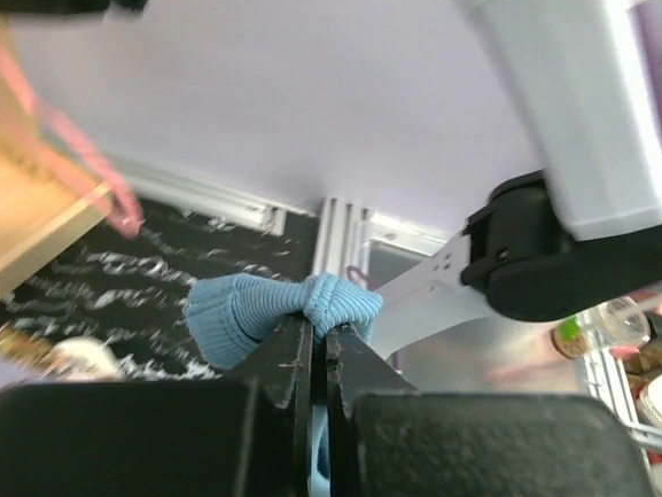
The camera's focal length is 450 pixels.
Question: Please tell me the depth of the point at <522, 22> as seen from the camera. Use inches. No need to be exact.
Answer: The camera is 7 inches from the point at <522, 22>.

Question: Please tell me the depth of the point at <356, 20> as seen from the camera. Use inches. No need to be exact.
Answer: The camera is 21 inches from the point at <356, 20>.

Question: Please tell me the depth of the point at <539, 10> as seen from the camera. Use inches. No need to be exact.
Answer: The camera is 7 inches from the point at <539, 10>.

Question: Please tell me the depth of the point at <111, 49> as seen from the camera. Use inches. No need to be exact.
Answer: The camera is 24 inches from the point at <111, 49>.

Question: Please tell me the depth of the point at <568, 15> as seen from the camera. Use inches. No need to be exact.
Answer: The camera is 7 inches from the point at <568, 15>.

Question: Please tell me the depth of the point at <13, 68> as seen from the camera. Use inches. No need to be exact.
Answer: The camera is 19 inches from the point at <13, 68>.

